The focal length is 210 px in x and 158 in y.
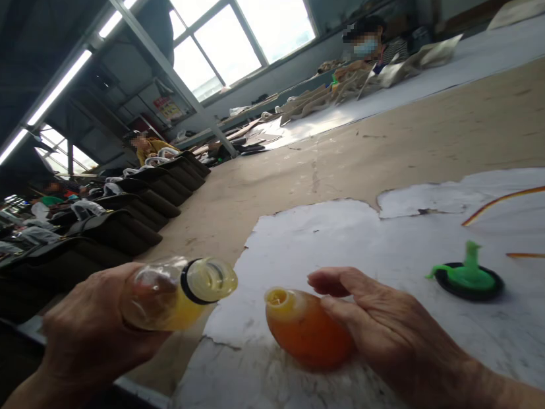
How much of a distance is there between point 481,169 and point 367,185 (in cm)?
14.0

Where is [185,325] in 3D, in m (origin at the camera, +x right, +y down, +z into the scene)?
(-0.119, 0.219, 0.271)

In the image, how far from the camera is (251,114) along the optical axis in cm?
350.8

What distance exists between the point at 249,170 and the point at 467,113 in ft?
1.804

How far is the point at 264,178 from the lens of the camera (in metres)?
0.657

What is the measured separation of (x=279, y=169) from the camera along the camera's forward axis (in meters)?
0.676

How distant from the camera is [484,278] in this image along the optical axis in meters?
0.205

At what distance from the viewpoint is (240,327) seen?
246 mm

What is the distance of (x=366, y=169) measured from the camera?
48.7 cm

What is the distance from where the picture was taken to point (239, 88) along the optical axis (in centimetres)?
418.2

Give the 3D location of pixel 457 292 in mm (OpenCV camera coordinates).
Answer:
(157, 101, 214)

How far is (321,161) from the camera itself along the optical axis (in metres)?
0.604

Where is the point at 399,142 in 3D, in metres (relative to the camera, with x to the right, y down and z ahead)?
(0.275, -0.185, 0.531)

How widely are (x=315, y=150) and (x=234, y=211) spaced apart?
1.209 feet

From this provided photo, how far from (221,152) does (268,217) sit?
0.728m

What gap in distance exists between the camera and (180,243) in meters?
0.490

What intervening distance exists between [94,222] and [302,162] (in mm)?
596
